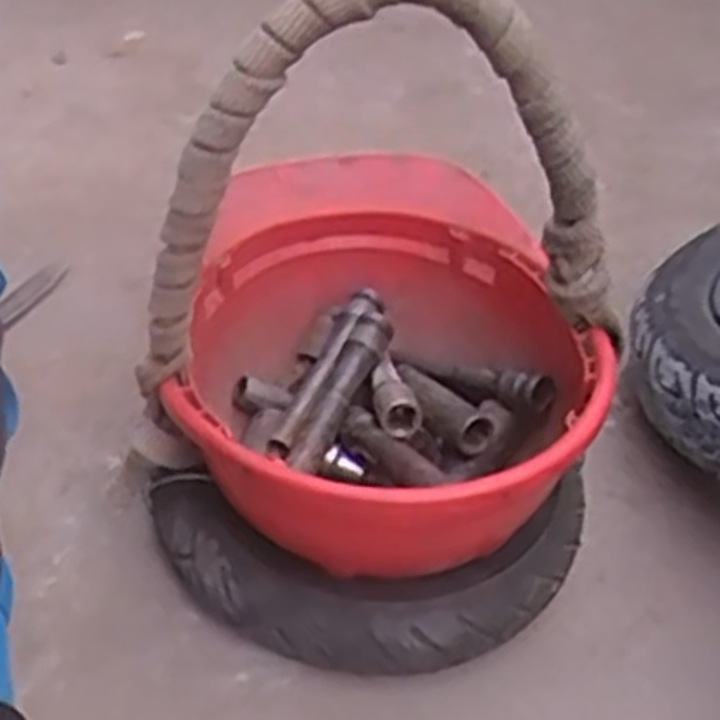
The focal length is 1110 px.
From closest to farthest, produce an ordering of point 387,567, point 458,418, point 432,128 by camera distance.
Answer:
point 387,567
point 458,418
point 432,128

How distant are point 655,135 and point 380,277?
0.400 m

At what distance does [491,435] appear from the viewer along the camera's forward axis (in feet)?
1.980

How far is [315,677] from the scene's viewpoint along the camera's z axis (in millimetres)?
582

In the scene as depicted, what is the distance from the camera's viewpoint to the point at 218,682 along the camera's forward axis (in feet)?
1.876

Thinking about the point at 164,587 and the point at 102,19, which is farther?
the point at 102,19

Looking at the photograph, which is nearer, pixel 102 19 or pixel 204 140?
pixel 204 140

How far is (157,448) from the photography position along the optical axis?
1.872 ft

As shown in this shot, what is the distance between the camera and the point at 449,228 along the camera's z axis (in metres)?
0.652

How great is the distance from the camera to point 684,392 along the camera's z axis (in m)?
0.630

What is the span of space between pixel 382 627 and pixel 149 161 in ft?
1.662

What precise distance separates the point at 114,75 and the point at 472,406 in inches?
20.79

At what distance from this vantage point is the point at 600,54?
1.092 metres

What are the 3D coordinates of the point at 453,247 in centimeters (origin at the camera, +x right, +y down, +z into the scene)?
(5.4, -6.5, 65.4)

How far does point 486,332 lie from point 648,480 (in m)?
0.154

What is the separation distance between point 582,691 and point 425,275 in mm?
252

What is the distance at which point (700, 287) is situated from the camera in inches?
27.69

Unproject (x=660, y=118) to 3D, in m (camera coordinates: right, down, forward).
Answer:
(0.257, -0.207, 0.979)

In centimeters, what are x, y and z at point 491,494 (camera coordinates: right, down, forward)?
(5.6, 5.8, 47.7)

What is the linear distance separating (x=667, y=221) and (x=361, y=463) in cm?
40.5

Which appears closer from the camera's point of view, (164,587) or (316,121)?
(164,587)

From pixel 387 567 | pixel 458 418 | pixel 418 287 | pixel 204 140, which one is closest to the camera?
pixel 204 140

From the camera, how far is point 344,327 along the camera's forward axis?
25.20 inches
